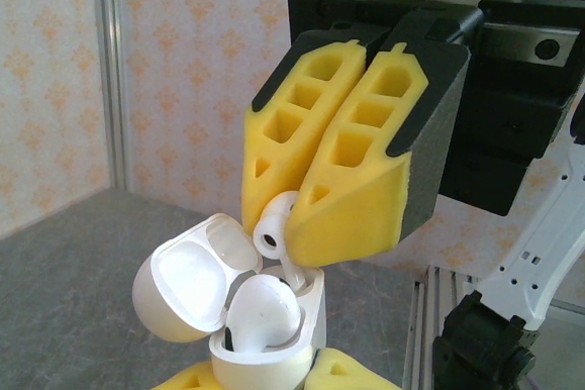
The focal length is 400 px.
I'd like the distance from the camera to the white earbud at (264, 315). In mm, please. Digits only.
78
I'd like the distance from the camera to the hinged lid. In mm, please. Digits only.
79
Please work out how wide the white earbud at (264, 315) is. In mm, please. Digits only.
15
